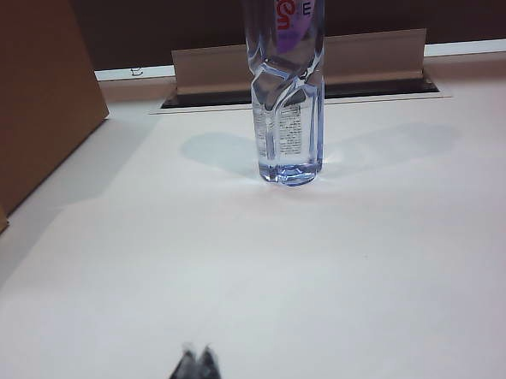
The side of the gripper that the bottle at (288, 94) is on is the right.
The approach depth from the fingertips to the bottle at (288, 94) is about 10.0 in.
